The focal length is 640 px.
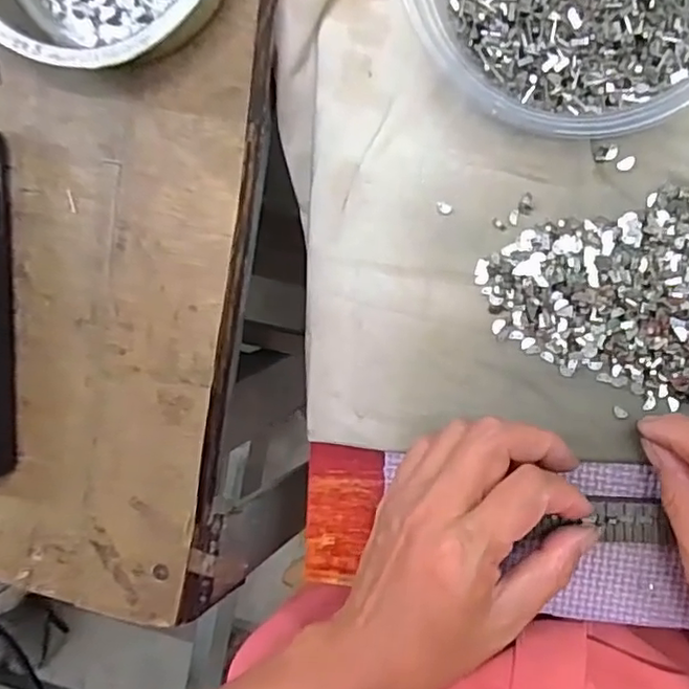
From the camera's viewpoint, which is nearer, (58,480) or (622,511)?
(622,511)

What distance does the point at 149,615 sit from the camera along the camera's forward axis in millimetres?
321

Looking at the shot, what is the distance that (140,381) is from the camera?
12.13 inches

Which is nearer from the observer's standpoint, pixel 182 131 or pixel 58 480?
pixel 182 131

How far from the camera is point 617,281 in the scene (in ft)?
0.805

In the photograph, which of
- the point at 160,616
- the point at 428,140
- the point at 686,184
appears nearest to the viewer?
the point at 686,184

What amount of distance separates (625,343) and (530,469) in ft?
0.226

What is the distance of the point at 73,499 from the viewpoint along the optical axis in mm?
327

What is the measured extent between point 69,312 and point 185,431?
73 mm

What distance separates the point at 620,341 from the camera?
0.251 meters

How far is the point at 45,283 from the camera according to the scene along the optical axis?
1.052 ft

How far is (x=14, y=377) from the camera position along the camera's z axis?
1.077 feet

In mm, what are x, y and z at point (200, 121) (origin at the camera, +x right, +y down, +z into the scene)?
(-54, -90, 290)

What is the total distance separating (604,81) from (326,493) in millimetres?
221

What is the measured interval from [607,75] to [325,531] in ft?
0.782

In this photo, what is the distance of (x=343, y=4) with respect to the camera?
0.996 feet

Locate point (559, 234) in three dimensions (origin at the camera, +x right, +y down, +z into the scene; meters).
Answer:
(0.093, -0.047, 0.263)

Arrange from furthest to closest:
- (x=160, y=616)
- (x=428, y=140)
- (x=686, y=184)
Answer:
1. (x=160, y=616)
2. (x=428, y=140)
3. (x=686, y=184)

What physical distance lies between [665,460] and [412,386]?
4.57 inches

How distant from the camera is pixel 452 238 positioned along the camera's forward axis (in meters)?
0.283

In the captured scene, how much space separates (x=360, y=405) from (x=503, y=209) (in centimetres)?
11.0

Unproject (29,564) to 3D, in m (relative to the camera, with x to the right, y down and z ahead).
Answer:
(-0.142, 0.106, 0.337)

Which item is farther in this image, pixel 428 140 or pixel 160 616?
pixel 160 616
